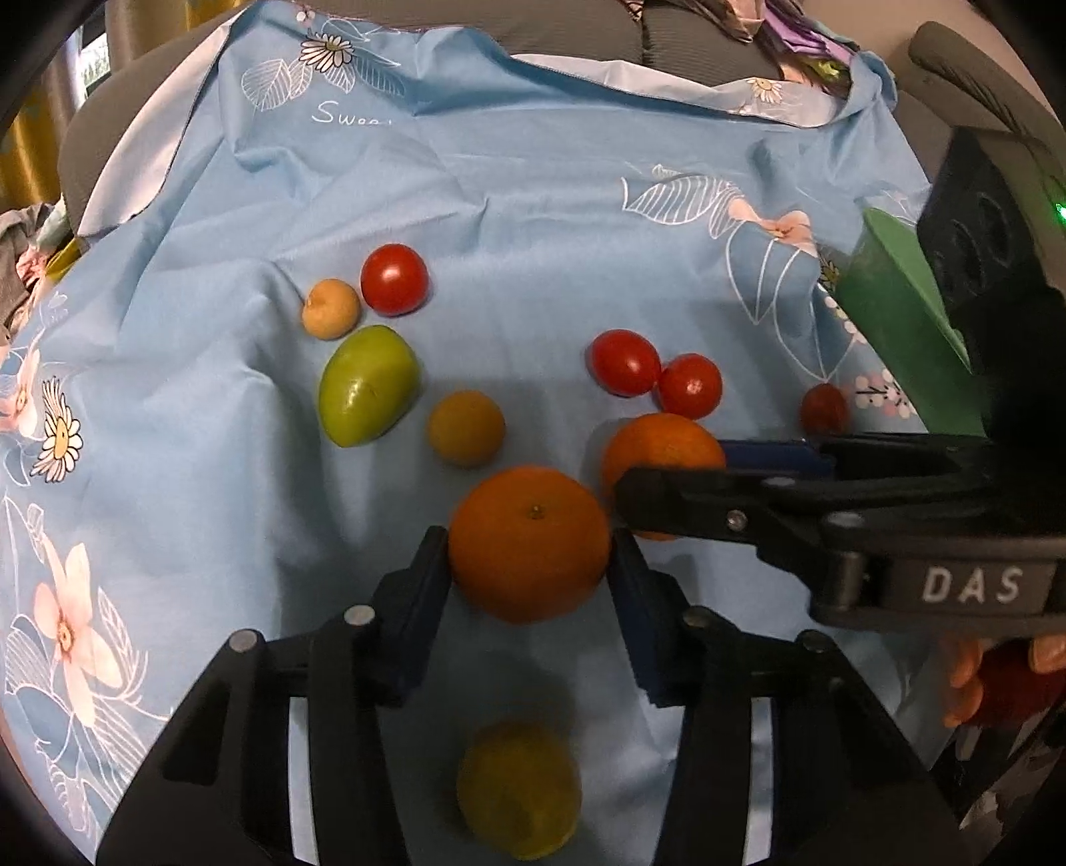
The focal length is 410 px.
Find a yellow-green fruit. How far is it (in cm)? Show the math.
Position in the image: (468, 428)
Endpoints: (435, 407), (498, 450)
Size in the image = sqrt((498 - 435)^2 + (450 - 407)^2) = 76 px
Physical size ≈ 2.6 cm
Depth = focal length * physical size / size in the image = 410 * 2.6 / 76 = 14.0 cm
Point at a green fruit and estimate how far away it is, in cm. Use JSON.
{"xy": [368, 386], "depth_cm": 12.7}
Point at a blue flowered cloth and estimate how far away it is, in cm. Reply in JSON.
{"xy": [272, 545], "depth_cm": 9.3}
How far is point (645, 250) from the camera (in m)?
0.212
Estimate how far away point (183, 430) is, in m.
0.114
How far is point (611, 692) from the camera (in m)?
0.111
